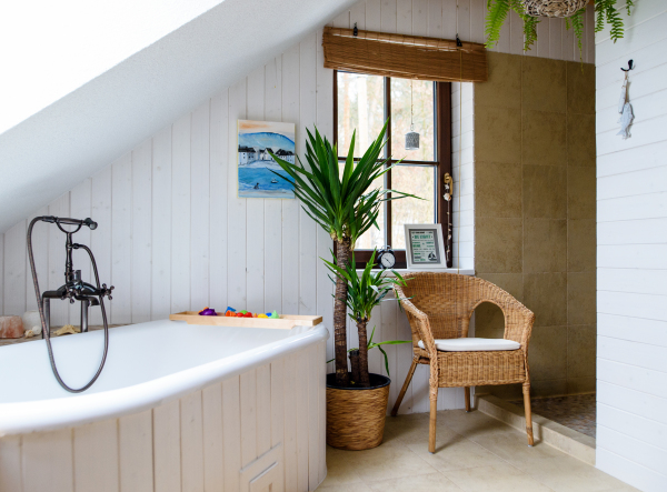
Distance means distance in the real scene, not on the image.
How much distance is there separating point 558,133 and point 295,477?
2.66 metres

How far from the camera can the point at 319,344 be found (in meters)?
2.16

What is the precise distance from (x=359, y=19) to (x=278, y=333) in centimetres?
187

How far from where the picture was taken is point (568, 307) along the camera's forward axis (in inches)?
130

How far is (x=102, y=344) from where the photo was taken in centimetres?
212

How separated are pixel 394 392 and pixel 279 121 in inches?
67.8

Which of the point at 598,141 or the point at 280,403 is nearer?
the point at 280,403

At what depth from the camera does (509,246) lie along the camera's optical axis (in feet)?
10.4

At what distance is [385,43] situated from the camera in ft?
9.86

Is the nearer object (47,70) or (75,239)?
(47,70)

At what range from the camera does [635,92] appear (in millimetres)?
2061

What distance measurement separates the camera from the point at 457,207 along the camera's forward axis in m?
3.26

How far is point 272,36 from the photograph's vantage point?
242 centimetres

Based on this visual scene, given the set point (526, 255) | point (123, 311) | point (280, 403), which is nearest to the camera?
point (280, 403)

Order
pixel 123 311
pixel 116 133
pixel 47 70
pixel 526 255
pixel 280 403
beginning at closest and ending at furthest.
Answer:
1. pixel 47 70
2. pixel 280 403
3. pixel 116 133
4. pixel 123 311
5. pixel 526 255

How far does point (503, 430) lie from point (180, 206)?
2107mm

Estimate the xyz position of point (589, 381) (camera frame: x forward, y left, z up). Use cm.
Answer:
(334, -168, -89)

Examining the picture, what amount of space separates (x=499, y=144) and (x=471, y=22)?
78 centimetres

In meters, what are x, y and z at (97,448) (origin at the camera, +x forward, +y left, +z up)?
(1.06, 0.49, -0.42)

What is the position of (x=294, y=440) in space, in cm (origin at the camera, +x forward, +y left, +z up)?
(191, 15, -73)

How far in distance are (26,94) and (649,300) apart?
2.26 meters

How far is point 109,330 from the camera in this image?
2.27 metres
